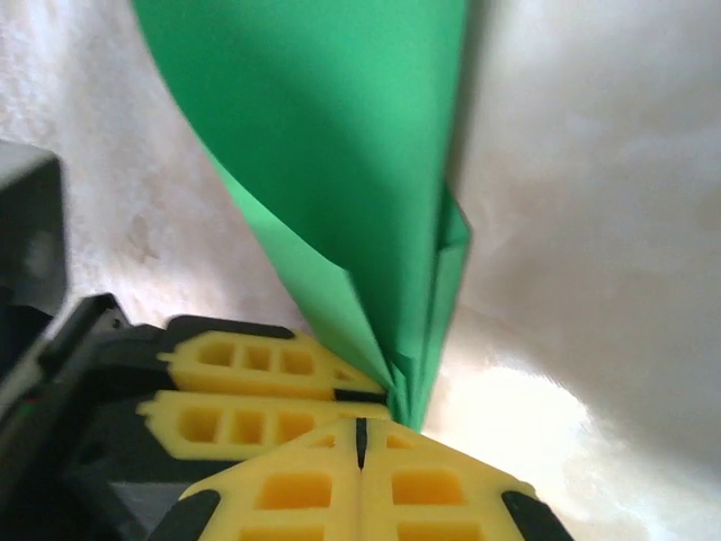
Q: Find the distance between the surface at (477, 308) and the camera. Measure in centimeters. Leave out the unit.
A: 10.5
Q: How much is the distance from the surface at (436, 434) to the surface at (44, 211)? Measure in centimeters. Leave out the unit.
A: 11.4
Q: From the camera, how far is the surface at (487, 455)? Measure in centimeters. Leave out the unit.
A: 11.5
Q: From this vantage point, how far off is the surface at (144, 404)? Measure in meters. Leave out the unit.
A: 0.110
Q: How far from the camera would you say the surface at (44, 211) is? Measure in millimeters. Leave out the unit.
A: 100
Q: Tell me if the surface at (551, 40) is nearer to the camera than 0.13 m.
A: yes
